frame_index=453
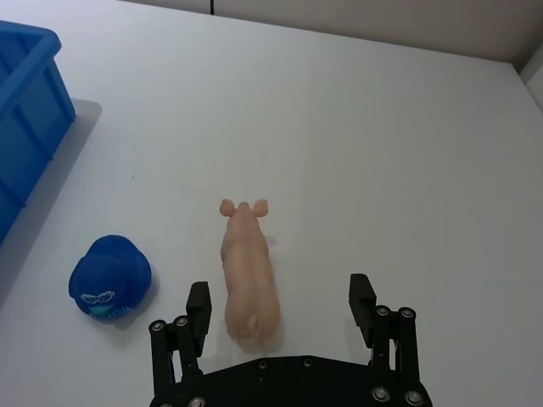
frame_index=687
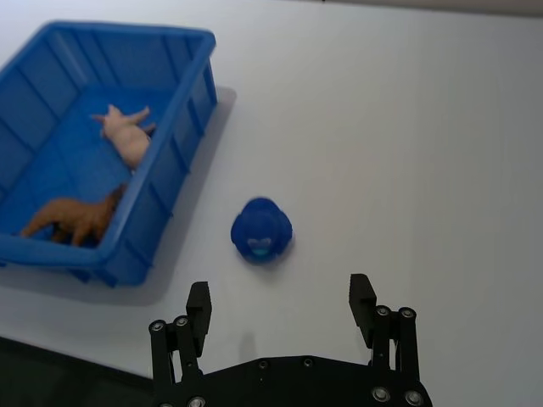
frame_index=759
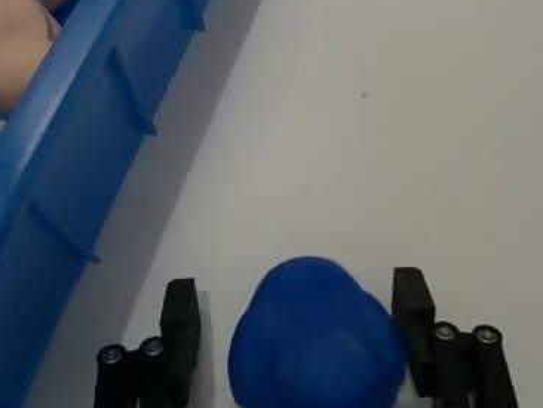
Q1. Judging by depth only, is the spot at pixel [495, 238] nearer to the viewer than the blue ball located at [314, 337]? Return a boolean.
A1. False

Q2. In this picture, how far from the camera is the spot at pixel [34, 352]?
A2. Approximately 17.0 centimeters.

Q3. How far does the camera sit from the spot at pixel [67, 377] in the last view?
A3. Approximately 17.5 centimeters.

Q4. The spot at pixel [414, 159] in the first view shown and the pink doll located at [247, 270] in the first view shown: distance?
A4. Approximately 21.9 centimeters.

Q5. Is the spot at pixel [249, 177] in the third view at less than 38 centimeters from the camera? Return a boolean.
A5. True

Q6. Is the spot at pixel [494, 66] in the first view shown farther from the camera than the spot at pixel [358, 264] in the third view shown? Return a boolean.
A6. True

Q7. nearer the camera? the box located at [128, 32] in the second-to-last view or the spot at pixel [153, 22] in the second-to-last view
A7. The box located at [128, 32] in the second-to-last view.

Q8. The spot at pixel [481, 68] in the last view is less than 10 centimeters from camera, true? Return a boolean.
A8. False

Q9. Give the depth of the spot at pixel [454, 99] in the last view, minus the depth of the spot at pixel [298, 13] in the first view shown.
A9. -23.5 centimeters.

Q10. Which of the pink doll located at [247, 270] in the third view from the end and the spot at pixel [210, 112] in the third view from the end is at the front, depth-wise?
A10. The pink doll located at [247, 270] in the third view from the end.

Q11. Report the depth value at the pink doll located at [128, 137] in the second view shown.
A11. Approximately 29.6 centimeters.

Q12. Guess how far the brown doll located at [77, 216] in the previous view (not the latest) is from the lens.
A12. Approximately 25.1 centimeters.

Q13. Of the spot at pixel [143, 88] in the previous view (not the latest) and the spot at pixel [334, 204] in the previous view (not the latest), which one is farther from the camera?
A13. The spot at pixel [143, 88] in the previous view (not the latest).

